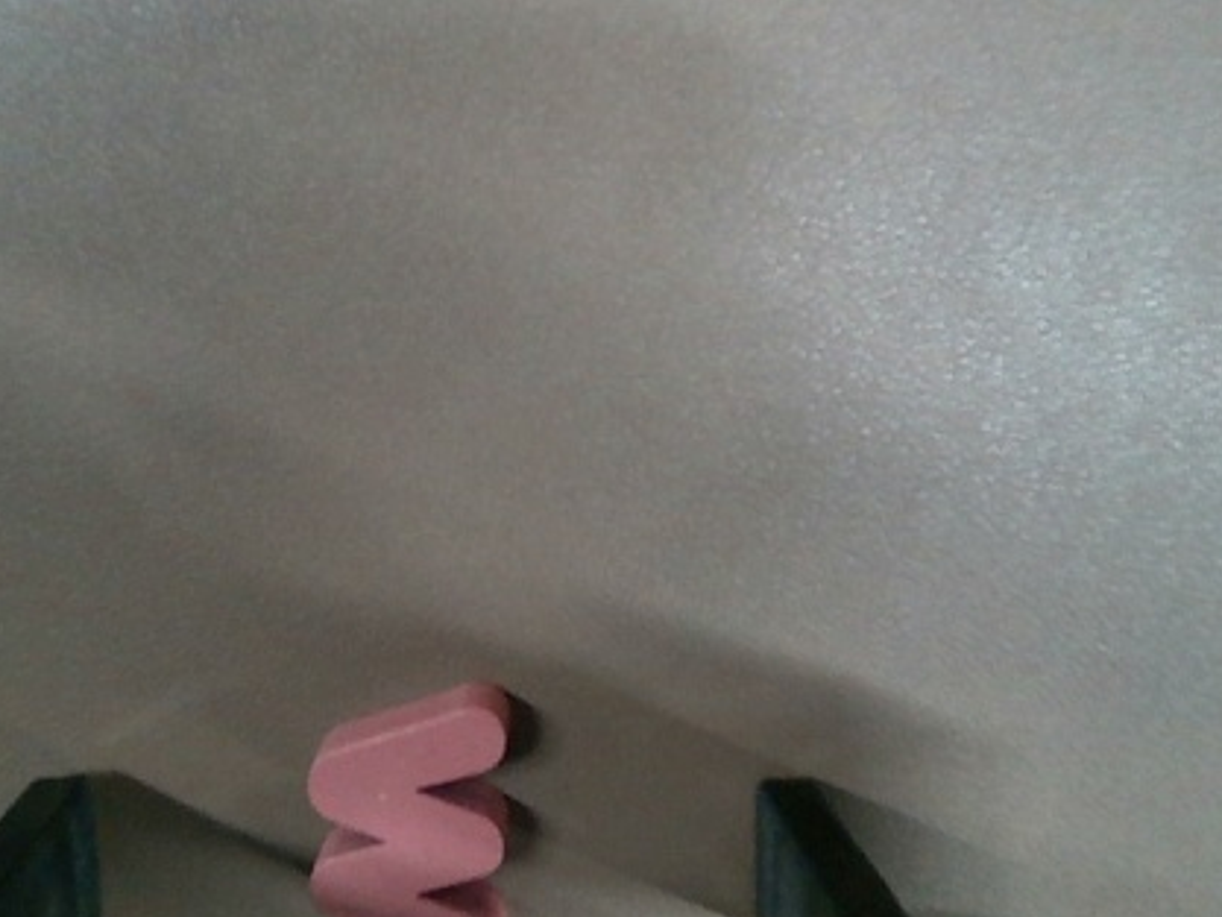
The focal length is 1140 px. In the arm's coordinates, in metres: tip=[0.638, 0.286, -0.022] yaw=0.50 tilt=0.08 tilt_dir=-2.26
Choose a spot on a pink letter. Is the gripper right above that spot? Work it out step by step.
Pink letter: at (414, 821)
Where the gripper would land: (430, 789)
Error right in the image ≈ 0.002 m
Error up in the image ≈ 0.010 m (as if seen from straight overhead; perspective puts the point's pixel below the landing spot)
Image right, in the arm's axes = (cos(yaw), sin(yaw)) = (cos(0.50), sin(0.50)) = (0.878, 0.479)
Image up, in the arm's axes = (-sin(yaw), cos(yaw)) = (-0.479, 0.878)
Move = error right * image right + error up * image up = 0.002 * (0.878, 0.479) + 0.010 * (-0.479, 0.878) = (-0.003, 0.010) m
Target = tip + move = (0.638, 0.286) + (-0.003, 0.010) = (0.635, 0.296) m
Distance to move = sqrt((-0.003)^2 + 0.010^2) = 0.010 m
Lined up (within 0.02 m)? 0.010 < 0.02, so yes
